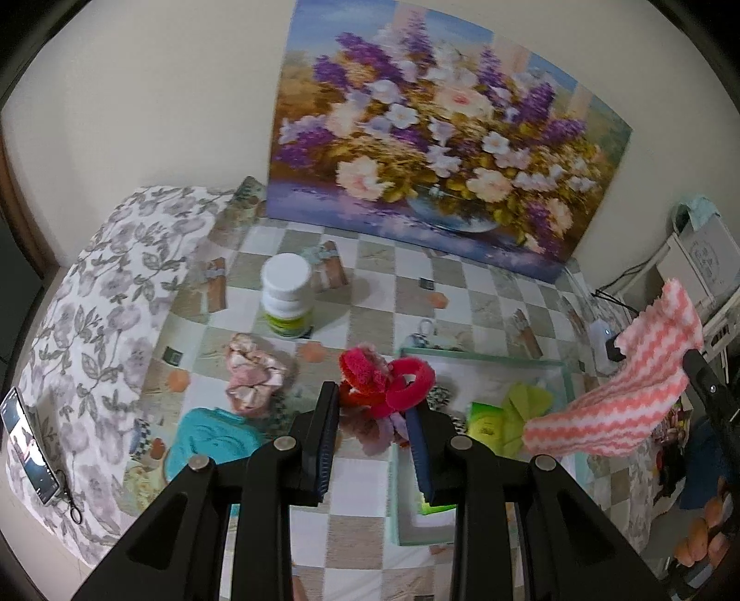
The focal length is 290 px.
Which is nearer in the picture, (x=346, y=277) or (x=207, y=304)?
(x=207, y=304)

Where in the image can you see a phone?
(28,451)

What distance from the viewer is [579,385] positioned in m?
0.395

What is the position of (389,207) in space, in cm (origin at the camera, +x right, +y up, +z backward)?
(3.4, 17.8, -43.6)

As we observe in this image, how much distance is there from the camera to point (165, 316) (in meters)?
0.320

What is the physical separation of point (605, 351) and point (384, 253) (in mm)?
485

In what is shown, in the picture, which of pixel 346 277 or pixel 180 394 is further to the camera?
pixel 346 277

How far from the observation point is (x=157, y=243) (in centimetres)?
37.8

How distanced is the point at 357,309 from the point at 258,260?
0.168 metres

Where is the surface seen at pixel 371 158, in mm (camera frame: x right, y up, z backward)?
(4, 238, -377)

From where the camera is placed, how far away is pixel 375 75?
28.4cm

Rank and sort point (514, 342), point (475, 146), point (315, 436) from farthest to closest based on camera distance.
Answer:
point (514, 342) > point (475, 146) > point (315, 436)

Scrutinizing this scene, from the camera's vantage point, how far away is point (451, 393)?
1.137 ft

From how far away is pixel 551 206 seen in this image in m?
0.404

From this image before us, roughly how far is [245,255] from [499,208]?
1.381 ft

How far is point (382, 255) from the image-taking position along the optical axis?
0.450m

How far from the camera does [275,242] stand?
0.424 meters

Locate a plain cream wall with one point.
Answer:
(162, 93)

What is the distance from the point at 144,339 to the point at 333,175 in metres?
0.367
